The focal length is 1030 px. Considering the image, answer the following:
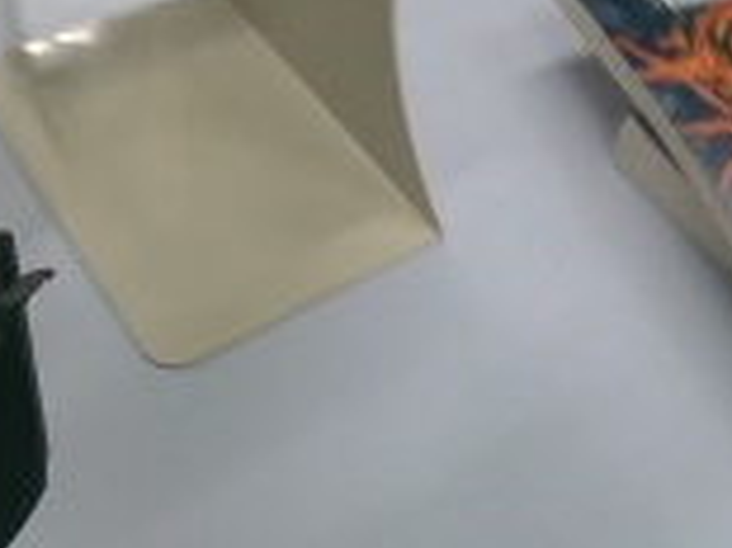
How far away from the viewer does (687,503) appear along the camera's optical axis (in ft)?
0.768

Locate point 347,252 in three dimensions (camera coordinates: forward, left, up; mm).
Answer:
(282, 4, 6)

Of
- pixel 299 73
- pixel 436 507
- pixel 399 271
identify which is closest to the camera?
pixel 436 507

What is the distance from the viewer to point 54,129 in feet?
1.021

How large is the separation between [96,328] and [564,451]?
12.2cm

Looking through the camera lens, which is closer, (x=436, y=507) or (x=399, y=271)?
(x=436, y=507)

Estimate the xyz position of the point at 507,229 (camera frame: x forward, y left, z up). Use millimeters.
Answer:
(288, -41, 13)

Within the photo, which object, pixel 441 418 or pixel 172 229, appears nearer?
pixel 441 418

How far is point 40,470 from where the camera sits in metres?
0.088

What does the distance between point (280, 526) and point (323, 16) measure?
0.465 feet

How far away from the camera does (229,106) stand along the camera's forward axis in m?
0.318

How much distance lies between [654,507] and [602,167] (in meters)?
0.111

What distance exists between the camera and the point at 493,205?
0.295 meters

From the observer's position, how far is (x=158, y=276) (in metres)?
0.278

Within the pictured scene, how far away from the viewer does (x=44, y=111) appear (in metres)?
0.316

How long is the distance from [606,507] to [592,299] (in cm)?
6.1

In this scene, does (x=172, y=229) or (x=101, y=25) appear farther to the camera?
(x=101, y=25)

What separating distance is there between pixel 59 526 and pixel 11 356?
0.542 ft

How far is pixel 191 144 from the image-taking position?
30.8cm

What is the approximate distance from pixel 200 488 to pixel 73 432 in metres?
0.035

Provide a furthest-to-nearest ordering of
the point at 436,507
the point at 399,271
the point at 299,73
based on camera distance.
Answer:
the point at 299,73 > the point at 399,271 > the point at 436,507

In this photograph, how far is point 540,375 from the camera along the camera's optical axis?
25.7cm

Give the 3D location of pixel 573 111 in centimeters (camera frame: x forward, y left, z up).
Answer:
(31.9, -6.6, 5.1)
